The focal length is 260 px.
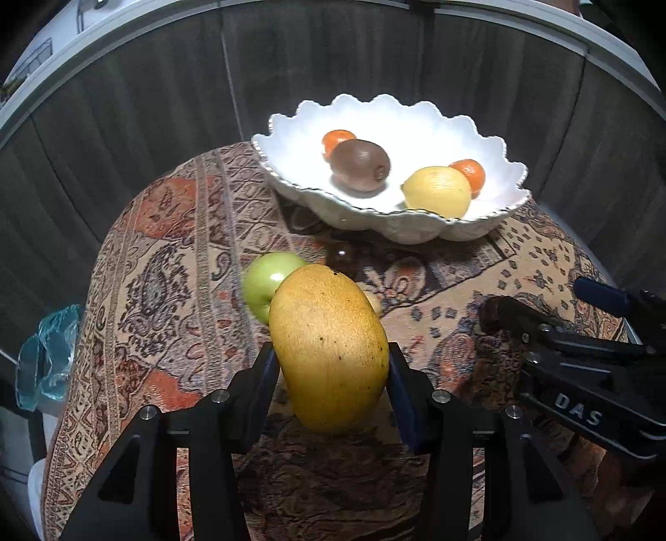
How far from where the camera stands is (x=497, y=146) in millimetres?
228

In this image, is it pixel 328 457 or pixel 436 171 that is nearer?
pixel 328 457

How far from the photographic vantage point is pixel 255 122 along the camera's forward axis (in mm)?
417

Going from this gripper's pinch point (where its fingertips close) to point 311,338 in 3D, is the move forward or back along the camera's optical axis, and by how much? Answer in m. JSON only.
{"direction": "back", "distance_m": 0.035}

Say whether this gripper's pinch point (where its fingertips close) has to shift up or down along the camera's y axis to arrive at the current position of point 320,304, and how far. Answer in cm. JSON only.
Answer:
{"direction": "up", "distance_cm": 2.6}

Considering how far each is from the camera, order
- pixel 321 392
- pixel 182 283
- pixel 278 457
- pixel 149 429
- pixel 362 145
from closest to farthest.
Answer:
1. pixel 149 429
2. pixel 321 392
3. pixel 278 457
4. pixel 182 283
5. pixel 362 145

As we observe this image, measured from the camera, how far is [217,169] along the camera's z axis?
0.998 ft

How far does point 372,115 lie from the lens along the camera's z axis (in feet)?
1.003

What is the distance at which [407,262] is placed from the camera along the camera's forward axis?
20.7 cm

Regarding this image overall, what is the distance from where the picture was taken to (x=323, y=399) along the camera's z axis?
89mm

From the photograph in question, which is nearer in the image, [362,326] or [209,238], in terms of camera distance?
[362,326]

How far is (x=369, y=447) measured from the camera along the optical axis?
12.5 cm

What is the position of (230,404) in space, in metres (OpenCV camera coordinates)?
(-0.033, 0.040, 0.072)

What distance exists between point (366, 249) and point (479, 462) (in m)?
0.187

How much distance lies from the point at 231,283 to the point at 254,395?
134 millimetres

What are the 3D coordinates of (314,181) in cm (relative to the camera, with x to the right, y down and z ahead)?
(-1.7, -10.8, 25.8)

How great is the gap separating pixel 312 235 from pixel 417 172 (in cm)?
10.9

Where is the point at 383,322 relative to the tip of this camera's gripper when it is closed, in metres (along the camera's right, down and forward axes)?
(0.037, -0.007, 0.044)

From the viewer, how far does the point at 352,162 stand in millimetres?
217

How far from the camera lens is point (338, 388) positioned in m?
0.089

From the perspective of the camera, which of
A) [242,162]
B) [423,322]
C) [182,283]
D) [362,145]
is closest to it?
[423,322]

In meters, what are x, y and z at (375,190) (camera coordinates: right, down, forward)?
(0.047, -0.097, 0.253)

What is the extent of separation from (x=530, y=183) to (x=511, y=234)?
263 mm

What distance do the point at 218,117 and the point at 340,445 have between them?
20.44 inches

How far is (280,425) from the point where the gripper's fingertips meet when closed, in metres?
0.059

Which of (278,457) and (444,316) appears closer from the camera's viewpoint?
(278,457)

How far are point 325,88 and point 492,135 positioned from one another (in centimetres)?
35.3
